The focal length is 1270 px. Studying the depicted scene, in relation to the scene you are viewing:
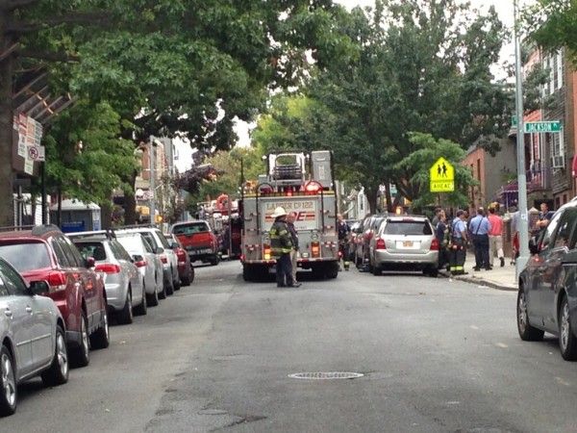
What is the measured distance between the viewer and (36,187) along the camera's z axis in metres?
34.8

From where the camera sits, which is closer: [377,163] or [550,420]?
[550,420]

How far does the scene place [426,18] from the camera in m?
47.6

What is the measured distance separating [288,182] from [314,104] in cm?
2817

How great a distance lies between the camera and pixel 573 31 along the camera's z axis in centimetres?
1736

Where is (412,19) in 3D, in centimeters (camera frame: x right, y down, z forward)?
(458, -729, 4700)

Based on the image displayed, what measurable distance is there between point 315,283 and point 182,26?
10.9m

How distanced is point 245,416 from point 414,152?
3146 centimetres

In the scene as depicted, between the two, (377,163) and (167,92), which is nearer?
(167,92)

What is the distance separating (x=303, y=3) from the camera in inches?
852

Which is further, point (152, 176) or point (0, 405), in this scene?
point (152, 176)

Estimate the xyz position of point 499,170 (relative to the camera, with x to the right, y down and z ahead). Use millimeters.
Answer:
(9740, -2108, 58500)

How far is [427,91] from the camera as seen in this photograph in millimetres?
46781

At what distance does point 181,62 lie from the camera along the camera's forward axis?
2003cm

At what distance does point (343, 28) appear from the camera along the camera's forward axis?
1756 inches

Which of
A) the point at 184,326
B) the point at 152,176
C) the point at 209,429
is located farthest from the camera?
the point at 152,176

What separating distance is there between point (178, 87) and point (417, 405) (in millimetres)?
10908

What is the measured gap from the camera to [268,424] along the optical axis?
9.57 metres

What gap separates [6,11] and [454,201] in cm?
1936

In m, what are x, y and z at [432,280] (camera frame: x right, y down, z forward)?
(3.60, 1.60, 31.72)

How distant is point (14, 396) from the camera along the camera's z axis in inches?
423

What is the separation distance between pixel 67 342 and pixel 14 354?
3070 millimetres

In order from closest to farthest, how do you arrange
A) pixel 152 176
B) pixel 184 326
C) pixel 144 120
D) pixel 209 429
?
pixel 209 429 → pixel 184 326 → pixel 144 120 → pixel 152 176
